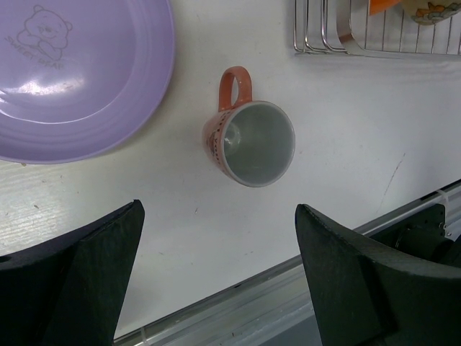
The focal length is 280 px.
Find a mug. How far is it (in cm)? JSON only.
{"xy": [248, 138], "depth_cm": 29.5}
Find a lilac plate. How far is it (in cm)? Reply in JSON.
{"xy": [87, 64], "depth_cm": 23.4}
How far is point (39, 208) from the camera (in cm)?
25.1
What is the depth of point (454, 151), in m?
0.474
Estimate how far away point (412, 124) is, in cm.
42.0
